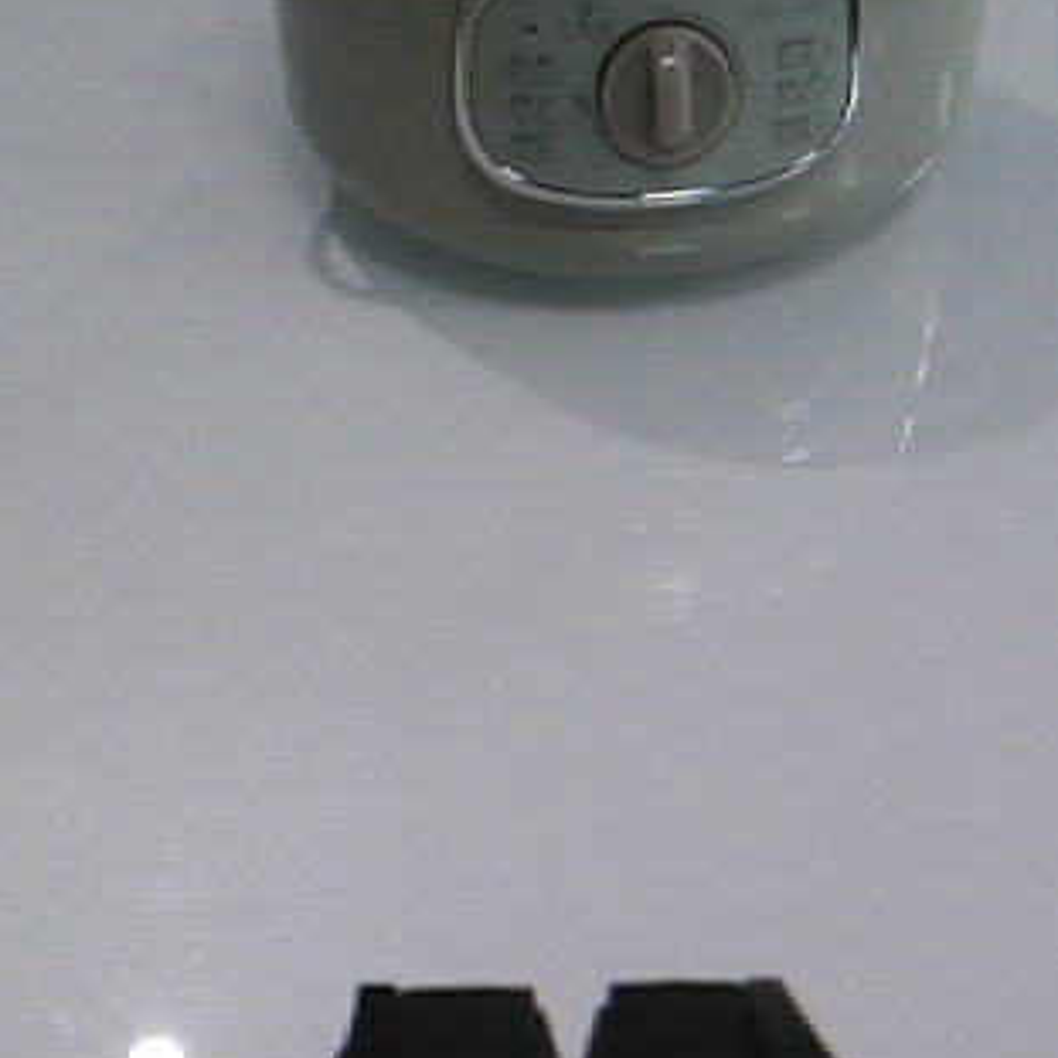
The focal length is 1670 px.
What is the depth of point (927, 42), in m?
0.531
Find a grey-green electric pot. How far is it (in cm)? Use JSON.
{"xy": [559, 76], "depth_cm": 49.3}
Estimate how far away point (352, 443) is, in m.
0.523
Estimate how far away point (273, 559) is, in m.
0.485
